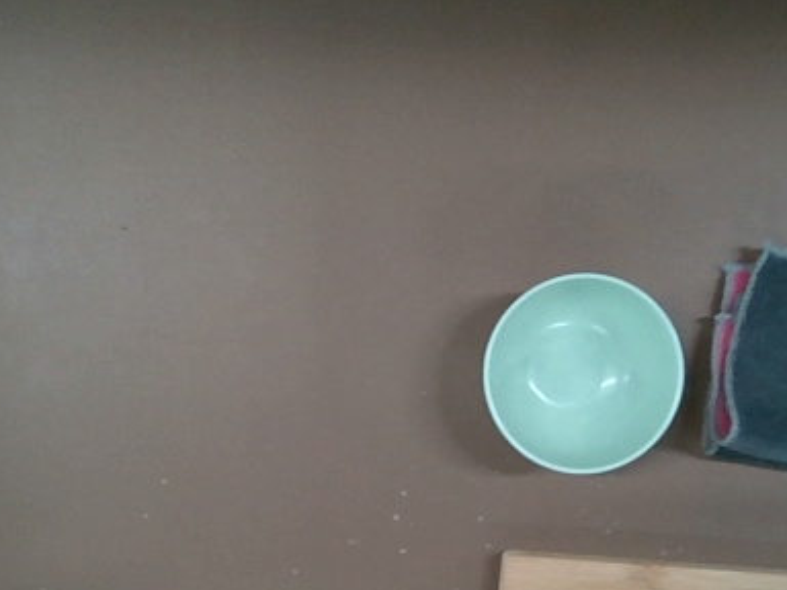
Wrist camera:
Q1. Would taping a card over the right half of the image leave the green bowl located at (585, 351) mostly uncovered? Answer in JSON.
A1. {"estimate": "no"}

Q2. In a top-bottom mirrored copy of this photo, which side shows the green bowl located at (585, 351), right or left? Answer in JSON.
A2. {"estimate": "right"}

